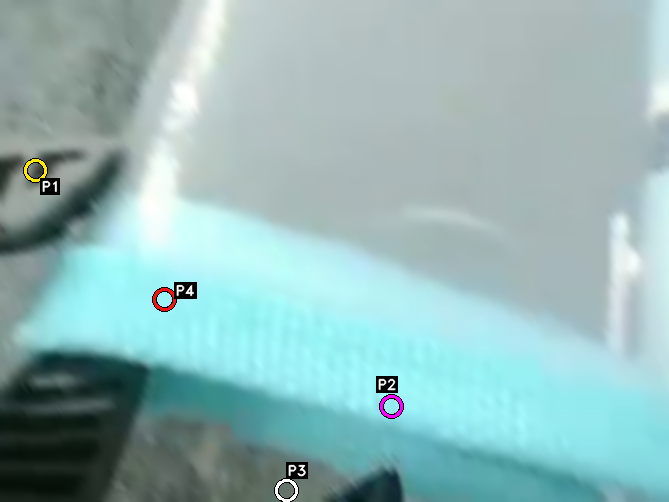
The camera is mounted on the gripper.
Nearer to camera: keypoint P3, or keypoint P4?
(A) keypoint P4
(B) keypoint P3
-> (A) keypoint P4
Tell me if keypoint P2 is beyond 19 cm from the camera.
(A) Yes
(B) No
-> (B) No
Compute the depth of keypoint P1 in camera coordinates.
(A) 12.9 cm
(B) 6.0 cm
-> (A) 12.9 cm
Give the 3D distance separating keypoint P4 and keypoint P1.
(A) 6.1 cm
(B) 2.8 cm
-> (B) 2.8 cm
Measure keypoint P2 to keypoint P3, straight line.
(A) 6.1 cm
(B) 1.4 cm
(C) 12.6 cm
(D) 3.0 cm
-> (C) 12.6 cm
